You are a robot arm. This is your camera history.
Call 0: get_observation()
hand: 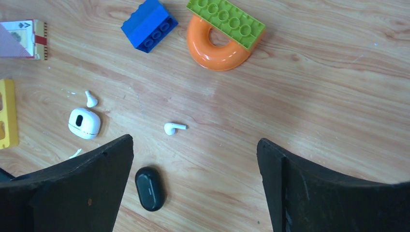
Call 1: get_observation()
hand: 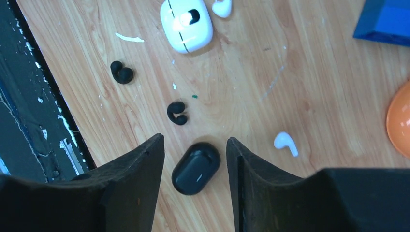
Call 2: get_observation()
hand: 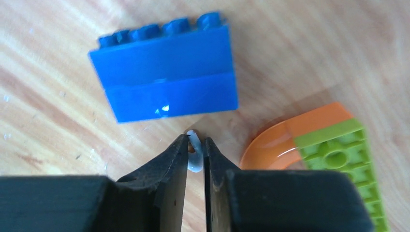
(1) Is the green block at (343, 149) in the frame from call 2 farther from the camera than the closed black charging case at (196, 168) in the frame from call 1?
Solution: no
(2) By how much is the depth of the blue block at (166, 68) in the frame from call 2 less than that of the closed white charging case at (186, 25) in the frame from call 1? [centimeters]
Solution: 9.6 centimetres
